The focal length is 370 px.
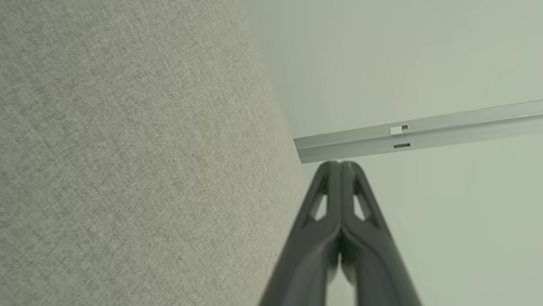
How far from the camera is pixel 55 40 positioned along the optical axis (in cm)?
17.0

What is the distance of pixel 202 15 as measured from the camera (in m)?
0.286

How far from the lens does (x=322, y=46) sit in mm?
685

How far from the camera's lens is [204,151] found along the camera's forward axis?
10.31 inches

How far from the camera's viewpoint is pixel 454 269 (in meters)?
0.875

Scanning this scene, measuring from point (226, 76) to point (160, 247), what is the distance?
15.1 centimetres

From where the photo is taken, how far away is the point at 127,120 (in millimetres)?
202

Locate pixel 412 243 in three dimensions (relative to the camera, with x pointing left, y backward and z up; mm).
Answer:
(-352, -871, -226)

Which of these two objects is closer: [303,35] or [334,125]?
[303,35]

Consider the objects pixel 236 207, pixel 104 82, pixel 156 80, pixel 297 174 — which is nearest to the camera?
pixel 104 82

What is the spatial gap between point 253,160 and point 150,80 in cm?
12.9

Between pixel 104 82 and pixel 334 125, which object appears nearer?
pixel 104 82

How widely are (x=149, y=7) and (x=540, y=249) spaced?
3.108 ft

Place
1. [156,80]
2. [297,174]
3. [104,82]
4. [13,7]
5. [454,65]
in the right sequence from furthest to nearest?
[454,65]
[297,174]
[156,80]
[104,82]
[13,7]

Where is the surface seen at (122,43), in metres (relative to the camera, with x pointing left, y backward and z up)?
(0.078, -0.207, 0.059)

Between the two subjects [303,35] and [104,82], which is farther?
[303,35]

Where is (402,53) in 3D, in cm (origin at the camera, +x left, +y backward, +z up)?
(-24.2, -64.3, 18.5)

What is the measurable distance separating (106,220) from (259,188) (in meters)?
0.164

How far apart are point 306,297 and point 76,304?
13.8cm

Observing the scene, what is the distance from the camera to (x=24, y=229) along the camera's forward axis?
5.92 inches

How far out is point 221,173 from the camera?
0.913 ft

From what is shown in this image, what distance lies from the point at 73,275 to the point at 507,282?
1.005 metres

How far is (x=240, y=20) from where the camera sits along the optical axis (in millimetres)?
352
